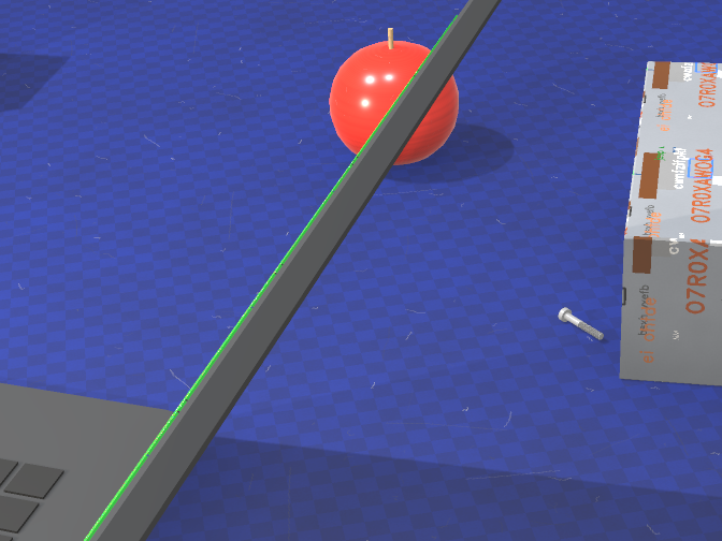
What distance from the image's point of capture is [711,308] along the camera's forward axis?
1.984 feet

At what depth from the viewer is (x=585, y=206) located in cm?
74.9

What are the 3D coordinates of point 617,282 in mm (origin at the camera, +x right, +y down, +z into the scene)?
(110, 5, 691)

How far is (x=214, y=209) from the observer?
76.7cm

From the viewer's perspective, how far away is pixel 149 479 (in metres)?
0.288

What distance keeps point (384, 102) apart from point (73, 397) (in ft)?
0.737

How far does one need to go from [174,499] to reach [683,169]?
239 mm

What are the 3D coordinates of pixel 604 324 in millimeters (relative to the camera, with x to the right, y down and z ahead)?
(101, 22, 664)

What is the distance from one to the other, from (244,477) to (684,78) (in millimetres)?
273

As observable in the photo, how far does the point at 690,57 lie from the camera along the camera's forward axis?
34.76 inches

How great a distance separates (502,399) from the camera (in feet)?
2.045

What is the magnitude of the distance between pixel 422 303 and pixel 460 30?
247 mm

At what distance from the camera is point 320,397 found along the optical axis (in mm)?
631

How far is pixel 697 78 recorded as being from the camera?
70.8 cm

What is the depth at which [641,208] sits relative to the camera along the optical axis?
2.011 feet

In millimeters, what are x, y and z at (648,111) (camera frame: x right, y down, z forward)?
(122, -68, 684)
